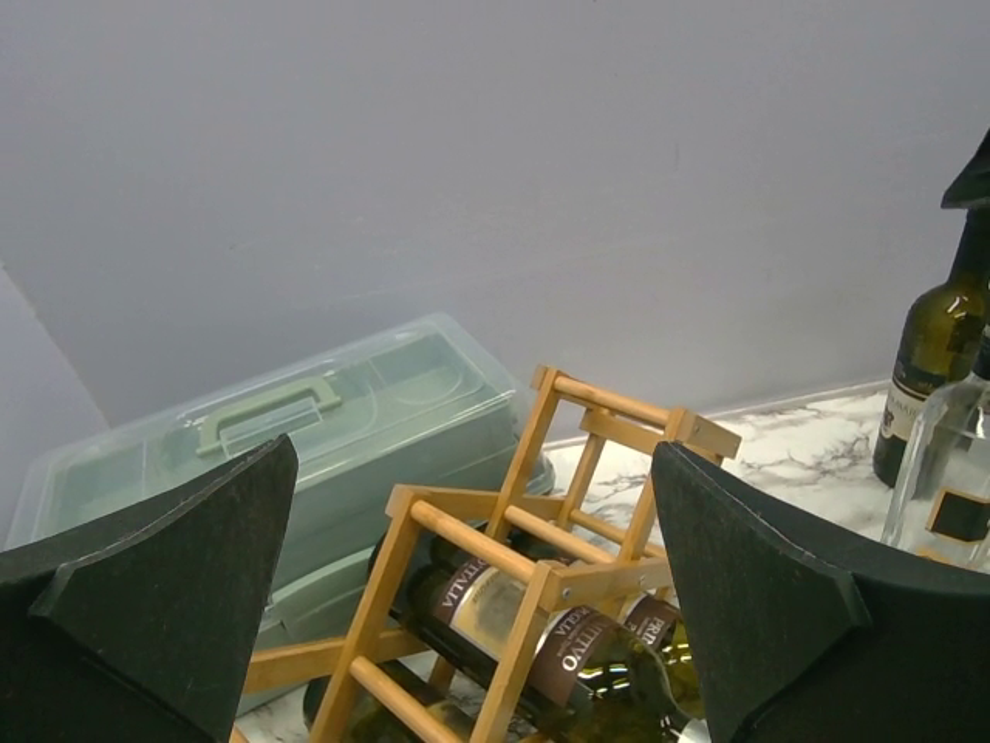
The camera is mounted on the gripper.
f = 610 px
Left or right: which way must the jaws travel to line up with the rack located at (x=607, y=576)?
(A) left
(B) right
(B) right
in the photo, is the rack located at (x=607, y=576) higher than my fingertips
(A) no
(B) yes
(A) no
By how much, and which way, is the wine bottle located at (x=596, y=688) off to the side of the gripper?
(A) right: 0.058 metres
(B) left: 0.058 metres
(A) right: 0.058 metres
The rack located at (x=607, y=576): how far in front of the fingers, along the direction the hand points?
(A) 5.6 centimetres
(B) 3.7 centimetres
(A) 5.6 centimetres
